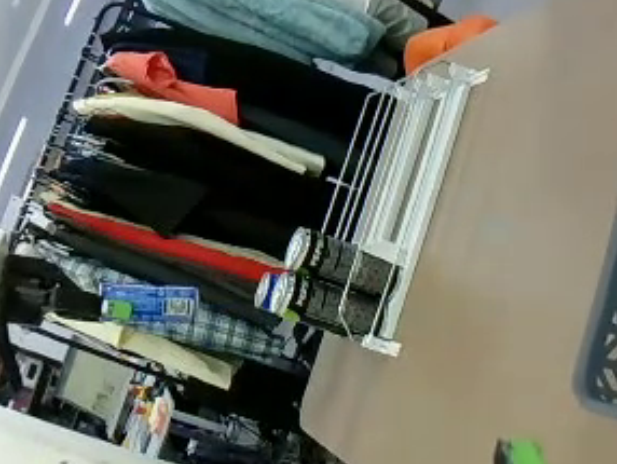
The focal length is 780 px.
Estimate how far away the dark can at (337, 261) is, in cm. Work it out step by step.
Physical size ≈ 13.5 cm
Edges: (289, 245), (391, 279)
Apparent size = √((391 - 289)² + (279 - 245)²) = 108 px
Depth = focal length · physical size / apparent size = 780 · 13.5 / 108 = 97.5 cm
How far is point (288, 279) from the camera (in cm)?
95.6
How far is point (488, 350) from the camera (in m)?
0.723
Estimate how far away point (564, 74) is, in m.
0.776
